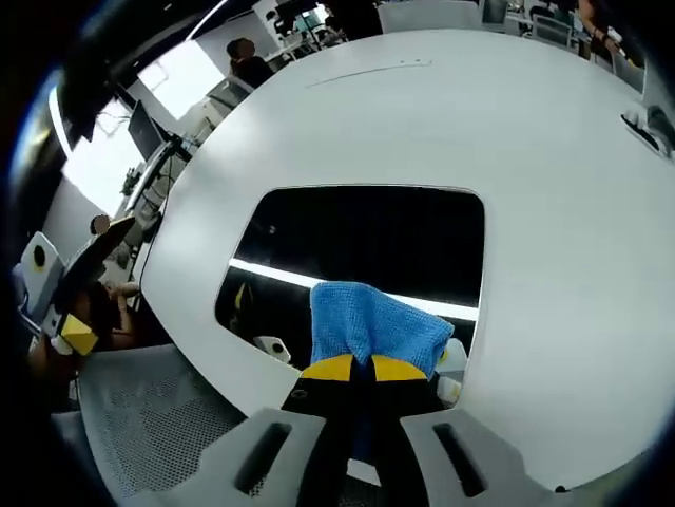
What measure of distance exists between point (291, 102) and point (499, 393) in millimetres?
561

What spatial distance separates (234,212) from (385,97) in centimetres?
27.2

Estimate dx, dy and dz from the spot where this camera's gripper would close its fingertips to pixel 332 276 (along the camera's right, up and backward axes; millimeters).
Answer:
(-23, 41, -36)

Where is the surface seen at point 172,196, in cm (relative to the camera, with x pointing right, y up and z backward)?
(-52.2, 17.6, -48.6)

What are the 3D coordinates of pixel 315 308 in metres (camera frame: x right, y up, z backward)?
(-0.020, -0.031, -0.130)

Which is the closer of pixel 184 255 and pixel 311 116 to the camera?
pixel 184 255

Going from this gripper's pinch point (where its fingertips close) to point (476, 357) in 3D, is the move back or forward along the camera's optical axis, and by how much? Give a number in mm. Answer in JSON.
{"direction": "back", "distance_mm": 21}

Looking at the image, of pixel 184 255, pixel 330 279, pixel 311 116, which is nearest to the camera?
pixel 330 279

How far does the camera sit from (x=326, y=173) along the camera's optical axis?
22.3 centimetres

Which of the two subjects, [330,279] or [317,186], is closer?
[330,279]

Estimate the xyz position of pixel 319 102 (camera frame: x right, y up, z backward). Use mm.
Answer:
(-54, 281, -334)

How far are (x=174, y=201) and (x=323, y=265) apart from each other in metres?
0.550

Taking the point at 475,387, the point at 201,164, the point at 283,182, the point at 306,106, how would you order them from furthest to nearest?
the point at 201,164 → the point at 306,106 → the point at 283,182 → the point at 475,387

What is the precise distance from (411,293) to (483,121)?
0.214 m

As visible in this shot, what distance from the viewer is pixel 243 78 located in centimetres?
105.0

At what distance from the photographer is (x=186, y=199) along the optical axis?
1.288ft

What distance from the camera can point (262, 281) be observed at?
0.189 meters

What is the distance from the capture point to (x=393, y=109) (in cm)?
24.4

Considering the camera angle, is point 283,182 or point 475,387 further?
point 283,182

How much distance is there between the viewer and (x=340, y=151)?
23.4 centimetres

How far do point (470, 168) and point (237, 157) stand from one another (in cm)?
38.2

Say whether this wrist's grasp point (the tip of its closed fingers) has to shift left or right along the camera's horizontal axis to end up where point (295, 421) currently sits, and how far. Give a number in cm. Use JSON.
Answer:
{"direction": "left", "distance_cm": 2.8}

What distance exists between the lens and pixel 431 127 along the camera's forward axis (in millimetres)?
204

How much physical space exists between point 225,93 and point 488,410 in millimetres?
4465

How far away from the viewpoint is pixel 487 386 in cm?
9.7

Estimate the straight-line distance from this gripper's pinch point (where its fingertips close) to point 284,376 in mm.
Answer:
72

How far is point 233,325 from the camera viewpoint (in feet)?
0.595
